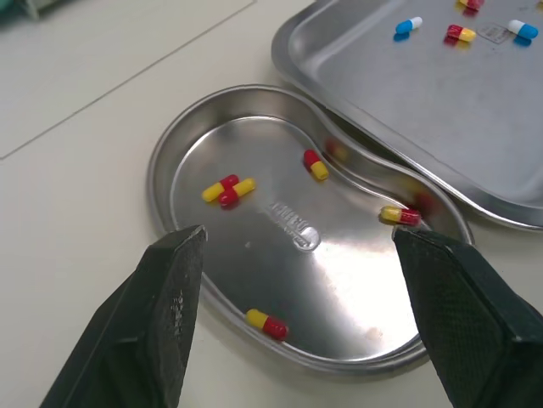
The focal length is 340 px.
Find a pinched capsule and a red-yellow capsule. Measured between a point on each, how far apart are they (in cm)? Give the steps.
Pinched capsule: pixel (274, 327), depth ≈ 14.9 cm
Red-yellow capsule: pixel (400, 216), depth ≈ 17.3 cm
Difference in the image plane ≈ 8.2 cm
Depth difference = 17.3 - 14.9 = 2.4 cm
Distance = sqrt(difference in the image plane^2 + depth difference^2) = sqrt(8.2^2 + 2.4^2) = 8.5 cm
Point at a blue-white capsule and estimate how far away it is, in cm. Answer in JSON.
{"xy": [408, 25], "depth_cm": 25.0}
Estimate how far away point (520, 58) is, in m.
0.231
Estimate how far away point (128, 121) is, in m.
0.230
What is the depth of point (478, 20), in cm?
25.4
